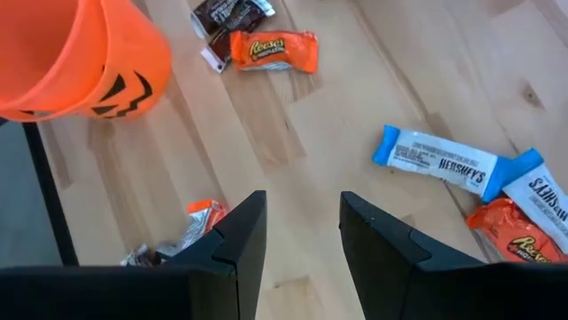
- For the orange wrapper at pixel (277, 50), the stationary target, which direction must the orange cup be moved horizontally in the image? Answer in JSON.
- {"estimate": "right"}
- Would a 14 inches forward shift leave the gripper's fingertips beyond the orange wrapper? Answer in JSON.
- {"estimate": true}
- Would the gripper fingertips overshoot the orange cup given a forward move of 2 inches? Answer in JSON.
- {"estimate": false}
